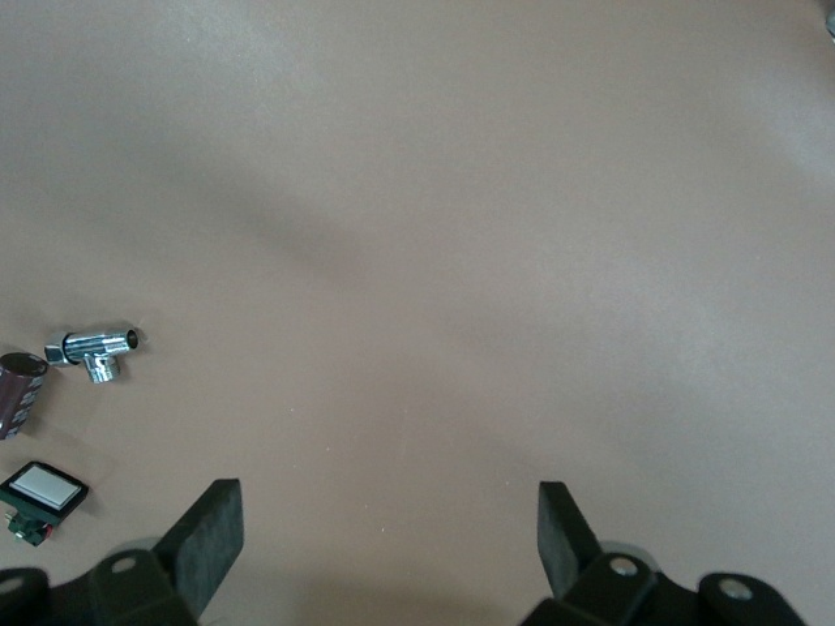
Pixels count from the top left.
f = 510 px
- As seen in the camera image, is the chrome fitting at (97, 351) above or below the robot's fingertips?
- above
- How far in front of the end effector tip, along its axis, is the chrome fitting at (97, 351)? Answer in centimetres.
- approx. 19.9 centimetres
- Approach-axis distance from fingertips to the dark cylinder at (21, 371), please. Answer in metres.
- approx. 0.200 metres
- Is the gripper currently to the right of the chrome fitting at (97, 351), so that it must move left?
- yes
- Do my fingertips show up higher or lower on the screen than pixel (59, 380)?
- lower
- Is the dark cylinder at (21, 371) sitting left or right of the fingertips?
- left
